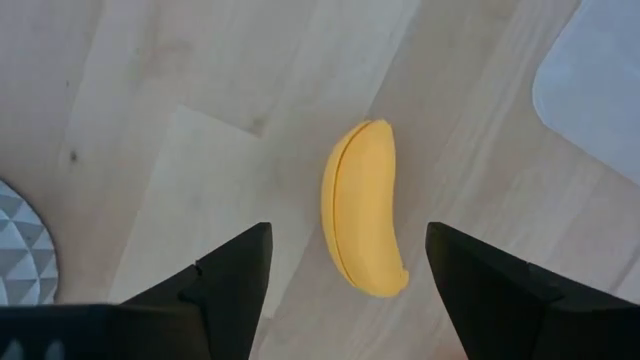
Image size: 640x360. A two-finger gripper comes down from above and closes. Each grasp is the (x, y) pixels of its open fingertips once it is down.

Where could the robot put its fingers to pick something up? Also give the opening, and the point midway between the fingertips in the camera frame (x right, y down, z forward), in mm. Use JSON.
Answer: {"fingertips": [[301, 227], [405, 205]], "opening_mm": 56, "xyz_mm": [16, 18, 170]}

